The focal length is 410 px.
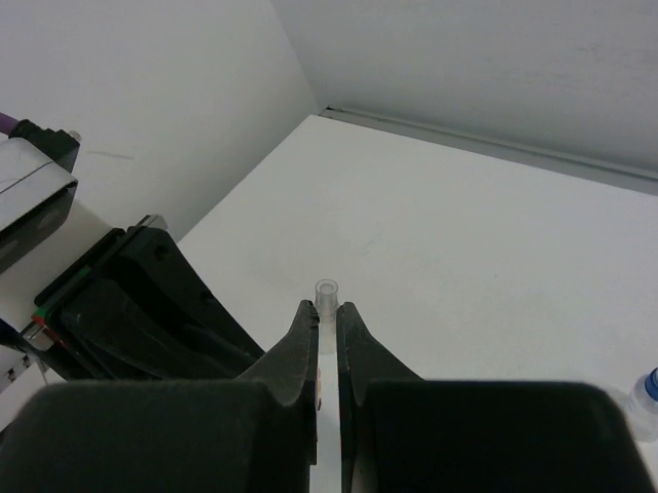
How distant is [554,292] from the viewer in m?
0.446

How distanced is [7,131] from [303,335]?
5.36 inches

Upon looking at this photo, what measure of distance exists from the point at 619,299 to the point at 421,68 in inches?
18.18

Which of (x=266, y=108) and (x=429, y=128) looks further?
(x=266, y=108)

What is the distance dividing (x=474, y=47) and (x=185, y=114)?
1.735ft

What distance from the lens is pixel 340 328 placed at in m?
0.115

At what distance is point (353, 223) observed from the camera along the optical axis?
2.046 ft

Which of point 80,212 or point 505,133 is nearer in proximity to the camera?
point 80,212

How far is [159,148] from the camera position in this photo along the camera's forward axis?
2.513 feet

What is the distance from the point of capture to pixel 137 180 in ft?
2.492

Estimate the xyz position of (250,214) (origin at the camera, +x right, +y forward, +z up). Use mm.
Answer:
(-152, 734, 64)

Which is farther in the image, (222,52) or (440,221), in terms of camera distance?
(222,52)

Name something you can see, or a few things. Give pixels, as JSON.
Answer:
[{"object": "blue-capped bottle", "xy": [643, 395]}, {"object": "clear cap", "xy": [327, 296]}]

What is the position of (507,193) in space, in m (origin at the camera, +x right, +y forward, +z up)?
(0.237, 0.550, 0.076)

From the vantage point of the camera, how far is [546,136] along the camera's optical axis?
1.959ft

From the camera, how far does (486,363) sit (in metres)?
0.426

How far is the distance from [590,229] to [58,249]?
0.520 m

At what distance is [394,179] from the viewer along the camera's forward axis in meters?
0.650
